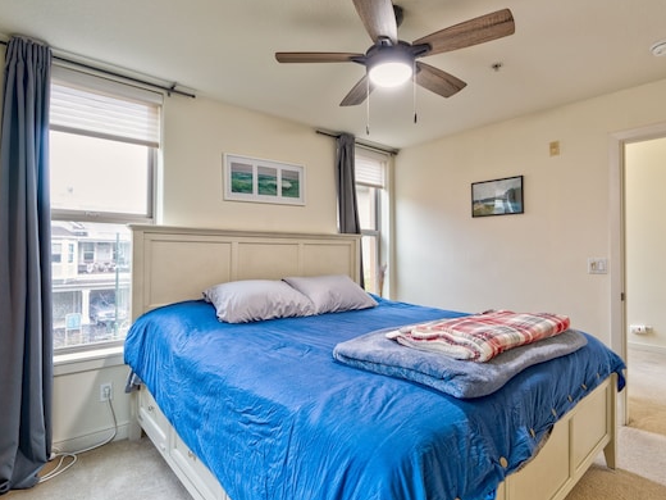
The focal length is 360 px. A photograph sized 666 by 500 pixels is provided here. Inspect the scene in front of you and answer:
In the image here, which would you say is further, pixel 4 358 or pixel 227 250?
pixel 227 250

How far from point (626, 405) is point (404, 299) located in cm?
211

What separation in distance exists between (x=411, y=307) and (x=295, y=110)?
1903 millimetres

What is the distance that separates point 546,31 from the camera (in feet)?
6.34

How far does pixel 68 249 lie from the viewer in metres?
2.39

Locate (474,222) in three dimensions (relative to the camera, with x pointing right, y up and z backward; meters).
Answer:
(1.39, 0.27, -3.52)

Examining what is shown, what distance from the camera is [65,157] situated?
93.6 inches

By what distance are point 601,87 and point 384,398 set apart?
9.32 feet

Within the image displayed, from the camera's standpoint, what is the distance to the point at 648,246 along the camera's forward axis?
13.9 feet

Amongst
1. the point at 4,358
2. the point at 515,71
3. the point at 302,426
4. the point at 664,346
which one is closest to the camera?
the point at 302,426

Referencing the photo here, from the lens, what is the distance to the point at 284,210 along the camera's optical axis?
10.8ft

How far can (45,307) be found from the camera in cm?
208

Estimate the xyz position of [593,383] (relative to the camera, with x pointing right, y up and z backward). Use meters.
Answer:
(1.23, -0.63, -1.68)

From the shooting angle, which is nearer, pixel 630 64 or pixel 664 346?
pixel 630 64

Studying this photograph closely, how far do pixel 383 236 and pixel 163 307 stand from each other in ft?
8.47

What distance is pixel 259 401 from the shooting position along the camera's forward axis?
115 cm

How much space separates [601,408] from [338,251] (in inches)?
89.3

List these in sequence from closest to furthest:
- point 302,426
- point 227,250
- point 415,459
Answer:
point 415,459 → point 302,426 → point 227,250

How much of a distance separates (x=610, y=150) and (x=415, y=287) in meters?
2.13

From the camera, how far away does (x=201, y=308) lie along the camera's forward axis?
2.34 metres

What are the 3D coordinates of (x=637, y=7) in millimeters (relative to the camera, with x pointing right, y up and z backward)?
(1484, 1184, -1725)

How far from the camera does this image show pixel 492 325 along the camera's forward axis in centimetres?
151

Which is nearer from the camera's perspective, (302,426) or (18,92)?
(302,426)
